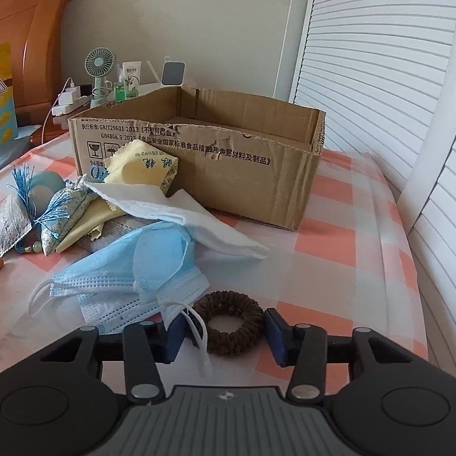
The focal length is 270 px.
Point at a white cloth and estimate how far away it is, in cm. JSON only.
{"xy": [230, 240], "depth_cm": 16.9}
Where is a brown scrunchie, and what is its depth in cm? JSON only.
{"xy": [220, 303], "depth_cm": 16.5}
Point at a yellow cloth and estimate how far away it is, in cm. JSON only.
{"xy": [137, 163], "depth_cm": 20.2}
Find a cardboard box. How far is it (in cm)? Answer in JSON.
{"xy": [248, 153], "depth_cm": 20.3}
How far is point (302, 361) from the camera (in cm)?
7.2
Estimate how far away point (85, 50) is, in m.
0.727
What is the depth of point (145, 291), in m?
0.107
